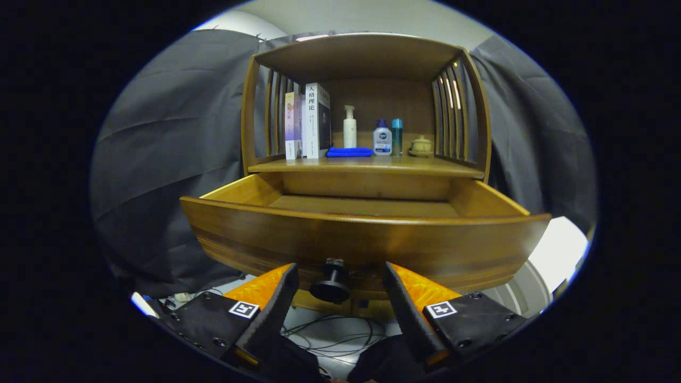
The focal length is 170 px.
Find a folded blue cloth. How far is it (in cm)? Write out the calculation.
Position in the image: (349, 150)
Edge pixels: (327, 152), (372, 152)
Size in pixels = 372 - 327 = 45 px
True size ~ 13.2 cm
Depth = focal length * true size / size in pixels = 170 * 13.2 / 45 = 49.9 cm
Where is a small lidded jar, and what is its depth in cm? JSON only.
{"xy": [421, 146], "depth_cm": 49.9}
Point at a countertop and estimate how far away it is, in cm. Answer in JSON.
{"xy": [367, 166], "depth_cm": 31.8}
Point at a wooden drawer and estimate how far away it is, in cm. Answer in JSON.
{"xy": [367, 239], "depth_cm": 13.8}
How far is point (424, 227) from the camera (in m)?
0.123
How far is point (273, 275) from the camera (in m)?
0.113
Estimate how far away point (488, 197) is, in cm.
21.7
